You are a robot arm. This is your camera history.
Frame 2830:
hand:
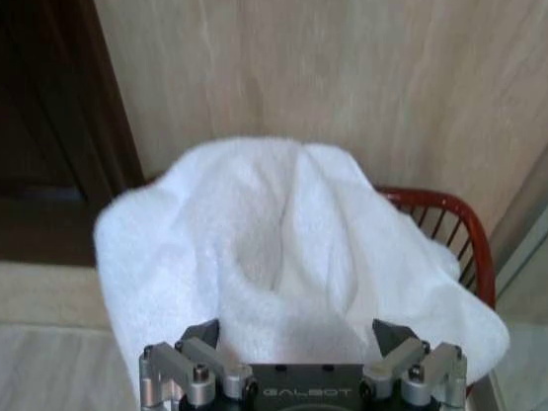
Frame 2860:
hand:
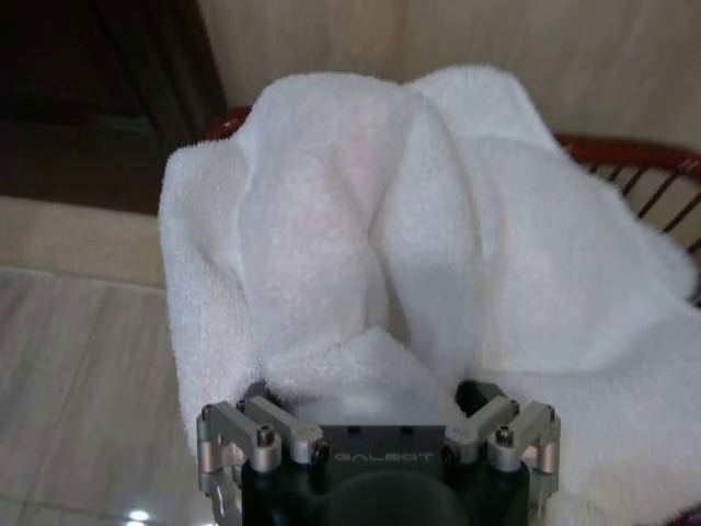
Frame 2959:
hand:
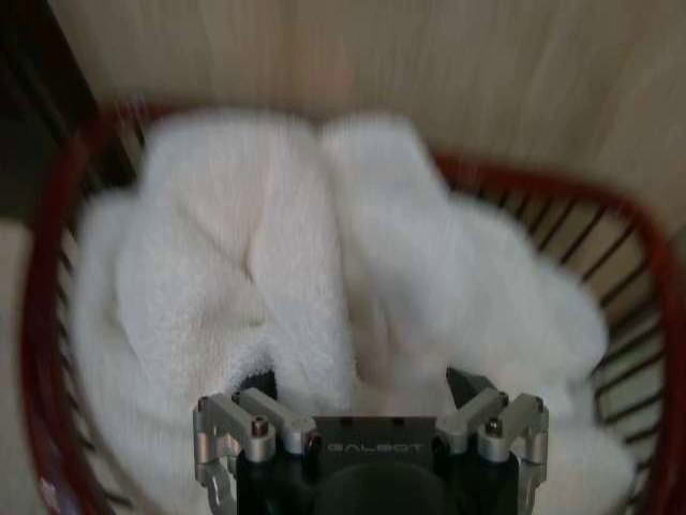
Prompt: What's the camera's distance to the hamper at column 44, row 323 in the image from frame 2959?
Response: About 191 mm.

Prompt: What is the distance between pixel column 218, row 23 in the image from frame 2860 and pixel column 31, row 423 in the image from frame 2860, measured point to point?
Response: About 652 mm.

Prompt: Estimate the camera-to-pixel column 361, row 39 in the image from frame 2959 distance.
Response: About 241 mm.

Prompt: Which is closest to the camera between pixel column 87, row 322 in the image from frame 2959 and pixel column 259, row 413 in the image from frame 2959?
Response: Pixel column 259, row 413 in the image from frame 2959.

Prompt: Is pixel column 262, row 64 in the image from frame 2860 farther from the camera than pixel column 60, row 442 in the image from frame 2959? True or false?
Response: True.

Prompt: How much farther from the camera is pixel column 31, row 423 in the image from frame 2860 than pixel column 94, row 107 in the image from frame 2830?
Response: 246 mm.

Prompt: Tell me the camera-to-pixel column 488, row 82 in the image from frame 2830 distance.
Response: About 363 mm.

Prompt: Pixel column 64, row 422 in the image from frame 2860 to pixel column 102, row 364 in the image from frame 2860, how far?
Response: About 88 mm.

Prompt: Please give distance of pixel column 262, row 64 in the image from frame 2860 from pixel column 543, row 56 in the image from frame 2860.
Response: About 251 mm.

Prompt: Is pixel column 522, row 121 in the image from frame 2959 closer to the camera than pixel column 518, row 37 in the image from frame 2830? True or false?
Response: True.

